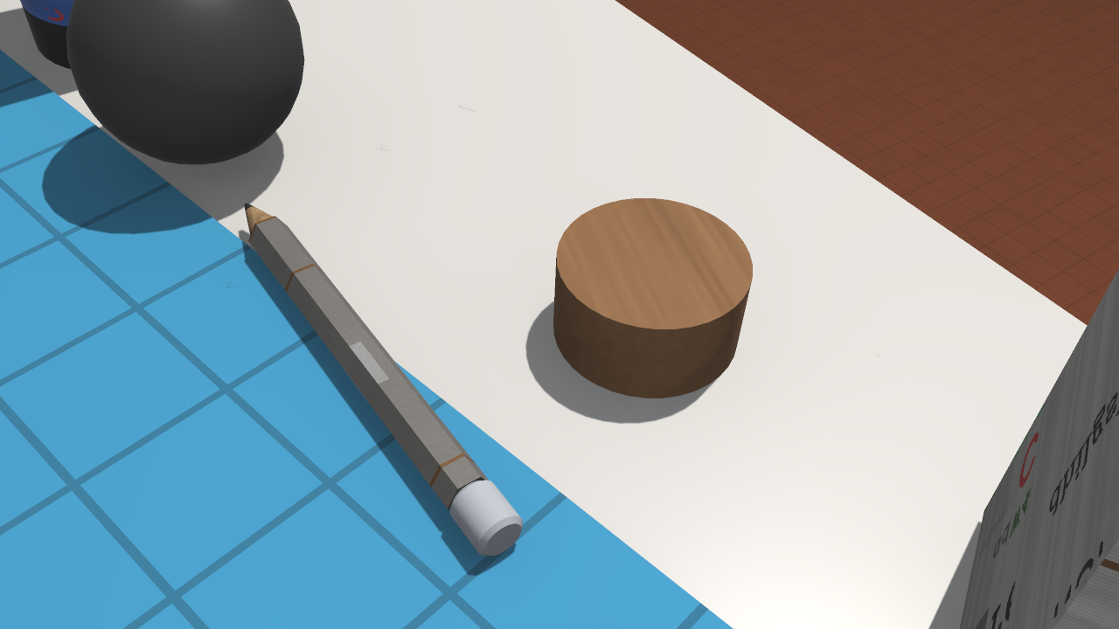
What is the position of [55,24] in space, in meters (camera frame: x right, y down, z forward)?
(-0.146, -0.084, 0.303)

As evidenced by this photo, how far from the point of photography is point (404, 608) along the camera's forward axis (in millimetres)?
189

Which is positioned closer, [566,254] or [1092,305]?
[566,254]

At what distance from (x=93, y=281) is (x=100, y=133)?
62 millimetres

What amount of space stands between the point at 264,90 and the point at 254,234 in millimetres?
36

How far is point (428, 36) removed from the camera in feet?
1.097

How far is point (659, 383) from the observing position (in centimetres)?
22.6

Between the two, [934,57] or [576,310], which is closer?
[576,310]

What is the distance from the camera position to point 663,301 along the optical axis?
0.220 meters

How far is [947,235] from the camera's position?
27.2 centimetres

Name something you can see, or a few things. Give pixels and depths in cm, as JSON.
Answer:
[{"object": "cylinder", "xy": [649, 296], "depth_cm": 22.1}]

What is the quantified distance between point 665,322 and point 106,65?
14.2cm

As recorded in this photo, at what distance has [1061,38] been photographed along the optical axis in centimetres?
182.2

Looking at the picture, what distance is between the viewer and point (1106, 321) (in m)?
0.158

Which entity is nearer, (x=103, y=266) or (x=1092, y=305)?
(x=103, y=266)

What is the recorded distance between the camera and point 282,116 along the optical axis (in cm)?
26.8

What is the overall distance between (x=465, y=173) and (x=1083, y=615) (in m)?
0.197

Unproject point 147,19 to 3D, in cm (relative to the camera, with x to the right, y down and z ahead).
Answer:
(-9.4, -6.7, 23.8)
